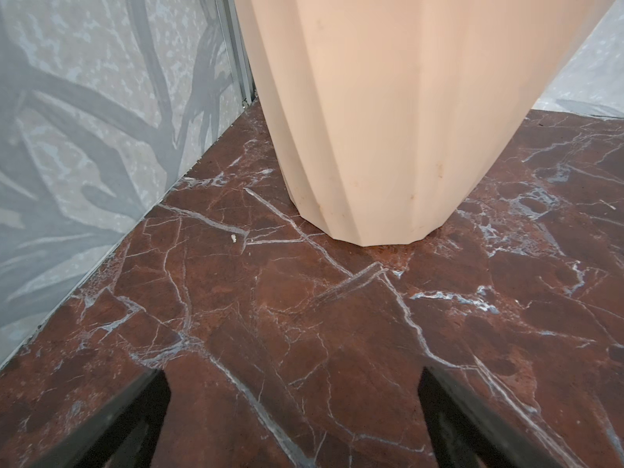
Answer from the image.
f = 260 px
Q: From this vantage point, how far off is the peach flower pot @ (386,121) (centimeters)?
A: 12.2 cm
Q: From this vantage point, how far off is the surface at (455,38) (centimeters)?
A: 9.5 cm
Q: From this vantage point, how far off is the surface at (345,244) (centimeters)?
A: 22.1 cm
